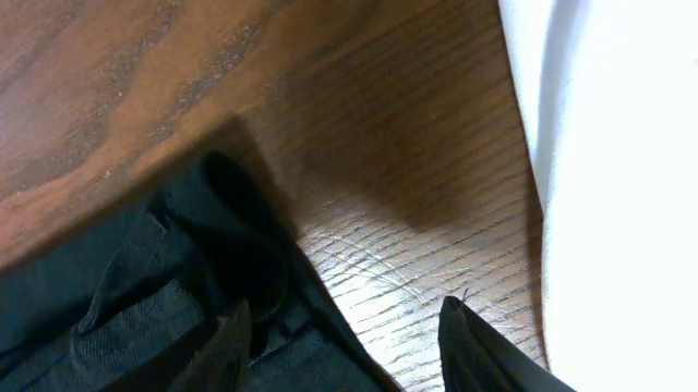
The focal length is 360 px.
* **fingertip line-up move for the white cloth at (604, 52):** right 7.0 centimeters, then up 6.7 centimeters
* **the black garment at (178, 303) lateral side relative to the gripper:** left
* **depth at the black garment at (178, 303):** 13.0 centimeters
